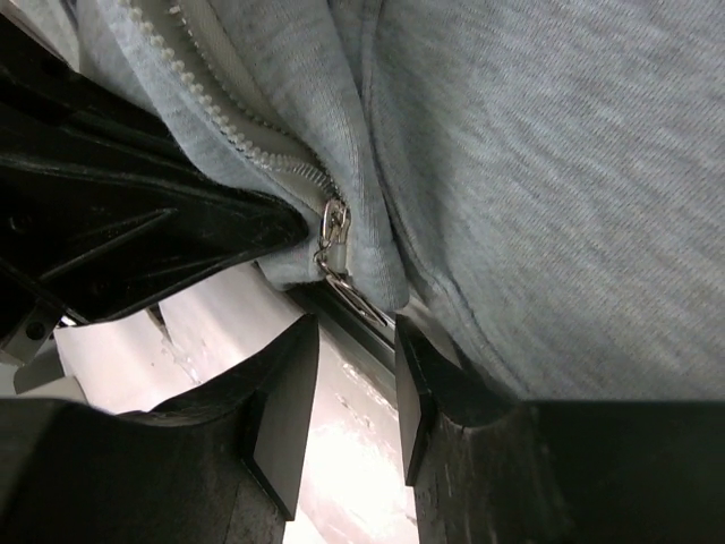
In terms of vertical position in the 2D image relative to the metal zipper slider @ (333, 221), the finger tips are further down.
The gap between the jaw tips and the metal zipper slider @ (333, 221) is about 38 millimetres.
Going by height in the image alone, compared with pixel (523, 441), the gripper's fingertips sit higher.
